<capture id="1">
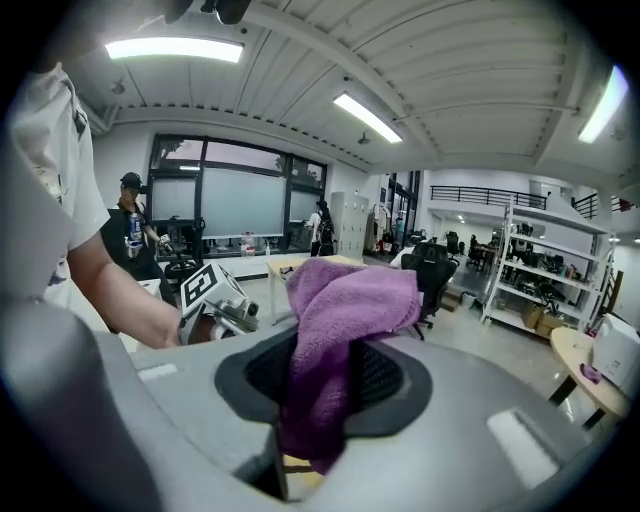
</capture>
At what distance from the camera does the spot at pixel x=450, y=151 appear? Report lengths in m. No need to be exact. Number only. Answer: 2.1
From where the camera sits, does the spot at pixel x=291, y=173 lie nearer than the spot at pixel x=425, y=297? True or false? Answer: False.
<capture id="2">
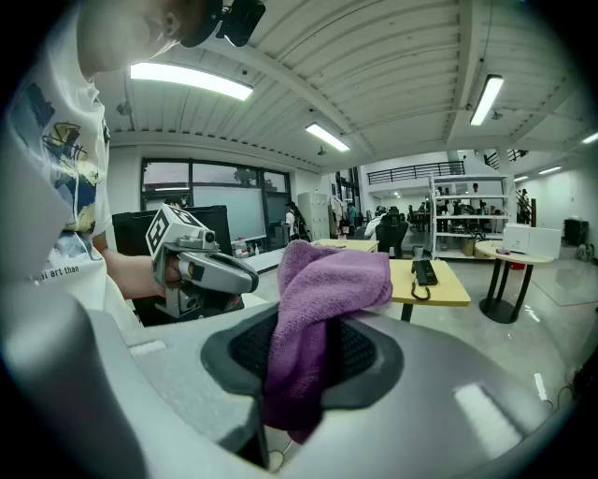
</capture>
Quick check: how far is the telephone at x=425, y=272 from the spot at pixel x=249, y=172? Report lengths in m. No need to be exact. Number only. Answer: 3.7
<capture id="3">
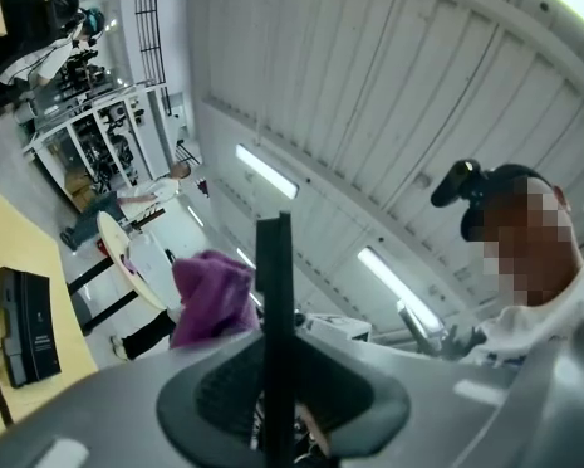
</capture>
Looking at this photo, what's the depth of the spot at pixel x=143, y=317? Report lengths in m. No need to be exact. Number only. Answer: 2.4
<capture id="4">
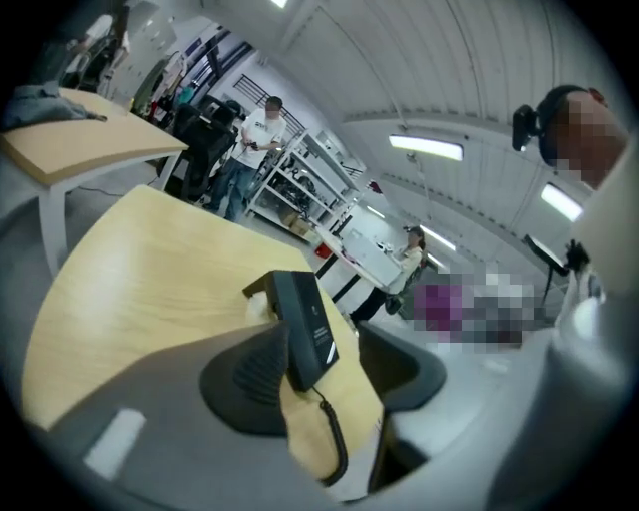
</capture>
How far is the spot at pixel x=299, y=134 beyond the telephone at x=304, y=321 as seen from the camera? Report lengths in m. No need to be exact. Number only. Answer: 2.1
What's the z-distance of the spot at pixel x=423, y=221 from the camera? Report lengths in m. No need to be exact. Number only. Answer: 4.1
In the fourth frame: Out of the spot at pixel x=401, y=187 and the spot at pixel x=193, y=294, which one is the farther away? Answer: spot at pixel x=401, y=187
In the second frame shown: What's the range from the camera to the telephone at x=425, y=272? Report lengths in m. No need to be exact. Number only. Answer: 0.7
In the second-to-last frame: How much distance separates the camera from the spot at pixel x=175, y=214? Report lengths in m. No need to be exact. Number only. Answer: 5.4
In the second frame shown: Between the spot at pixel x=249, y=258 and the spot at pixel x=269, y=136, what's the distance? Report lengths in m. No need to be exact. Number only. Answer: 2.6
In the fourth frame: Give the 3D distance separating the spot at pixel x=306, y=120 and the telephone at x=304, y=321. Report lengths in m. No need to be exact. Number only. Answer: 9.6
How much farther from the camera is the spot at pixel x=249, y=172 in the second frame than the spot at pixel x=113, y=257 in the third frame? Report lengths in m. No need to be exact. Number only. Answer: 2.3
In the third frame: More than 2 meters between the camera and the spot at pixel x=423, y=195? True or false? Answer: False.
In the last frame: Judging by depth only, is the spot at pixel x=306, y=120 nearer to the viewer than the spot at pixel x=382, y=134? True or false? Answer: False.
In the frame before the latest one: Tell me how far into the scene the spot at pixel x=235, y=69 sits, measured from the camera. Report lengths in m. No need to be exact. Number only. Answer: 2.1
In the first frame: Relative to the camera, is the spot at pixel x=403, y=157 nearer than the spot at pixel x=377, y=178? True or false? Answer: True.
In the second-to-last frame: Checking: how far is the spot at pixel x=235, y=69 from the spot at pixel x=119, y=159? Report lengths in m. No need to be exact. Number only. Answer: 2.1
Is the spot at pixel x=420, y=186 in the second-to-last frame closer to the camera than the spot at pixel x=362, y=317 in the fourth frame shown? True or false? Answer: True.
